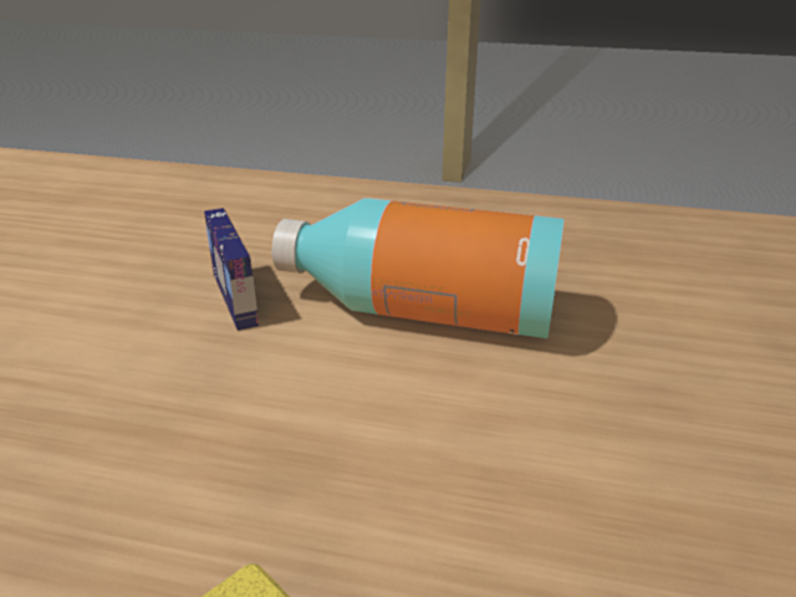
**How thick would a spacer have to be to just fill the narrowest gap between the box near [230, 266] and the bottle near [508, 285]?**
~15 mm

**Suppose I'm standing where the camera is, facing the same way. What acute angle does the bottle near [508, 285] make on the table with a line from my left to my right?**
~15°

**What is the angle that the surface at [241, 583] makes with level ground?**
~0°

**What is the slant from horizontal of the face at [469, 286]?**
~79°

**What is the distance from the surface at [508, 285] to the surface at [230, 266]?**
~141 mm

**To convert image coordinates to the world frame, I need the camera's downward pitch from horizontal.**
~30°

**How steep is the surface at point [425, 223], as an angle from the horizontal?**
~22°

